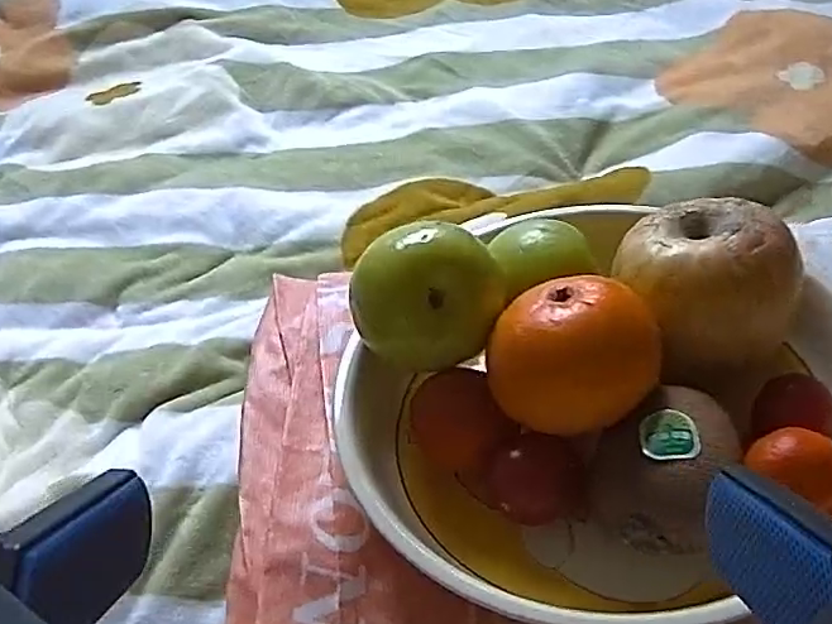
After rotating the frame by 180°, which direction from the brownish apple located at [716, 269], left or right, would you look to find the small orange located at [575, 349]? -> Right.
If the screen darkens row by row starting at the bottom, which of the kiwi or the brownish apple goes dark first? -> The kiwi.
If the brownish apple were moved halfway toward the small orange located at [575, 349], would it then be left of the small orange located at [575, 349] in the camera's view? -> No.
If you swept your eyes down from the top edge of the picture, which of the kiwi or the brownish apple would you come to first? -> The brownish apple.
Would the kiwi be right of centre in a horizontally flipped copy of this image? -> No.
